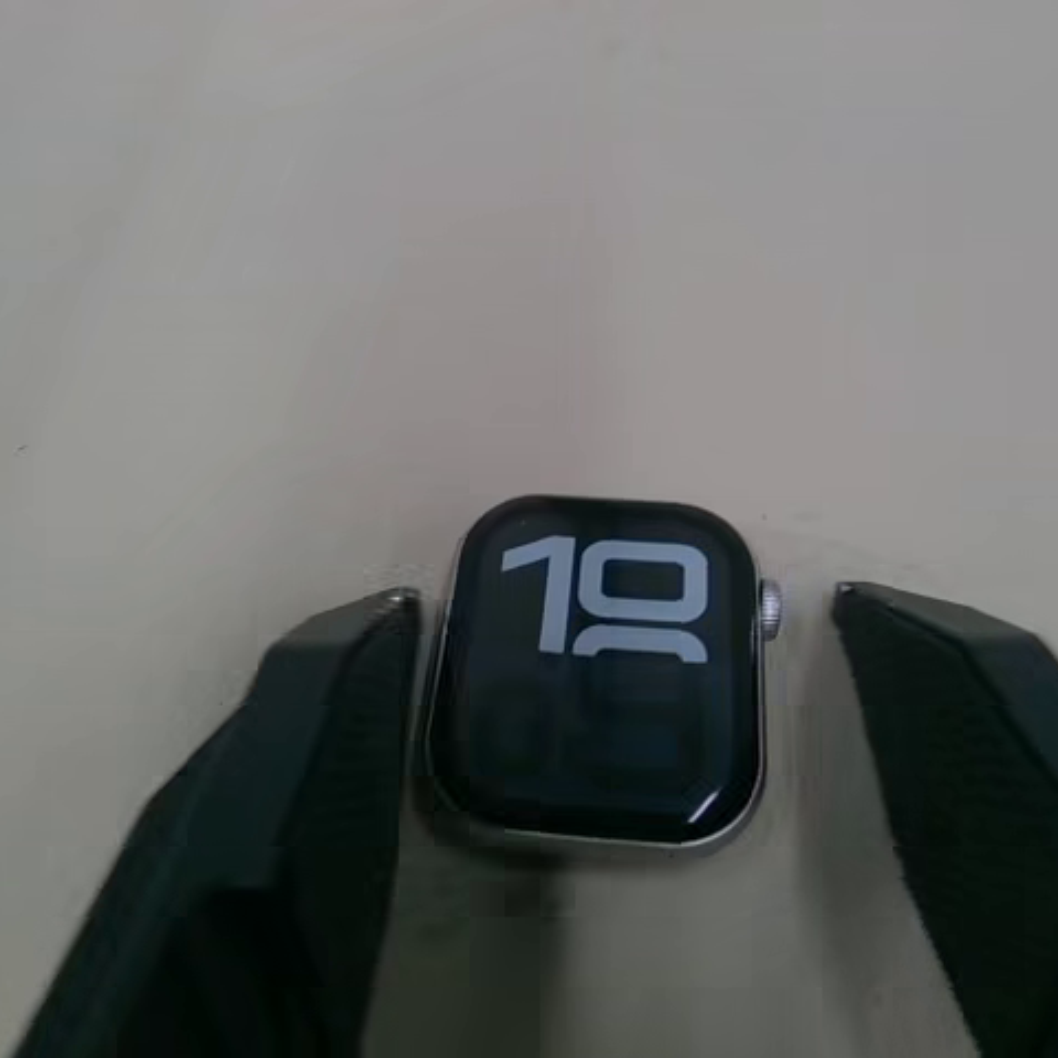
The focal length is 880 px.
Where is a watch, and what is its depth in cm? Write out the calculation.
Position in the image: (596, 673)
Endpoints: (587, 843), (606, 500)
Span in the image = sqrt((606 - 587)**2 + (843 - 500)**2) = 344 px
Real span ~ 3.9 cm
Distance from the camera = focal length * real span / span in the image = 880 * 3.9 / 344 = 10.0 cm
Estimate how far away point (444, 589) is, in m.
0.112
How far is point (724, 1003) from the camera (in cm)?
9.1
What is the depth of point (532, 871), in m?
0.097
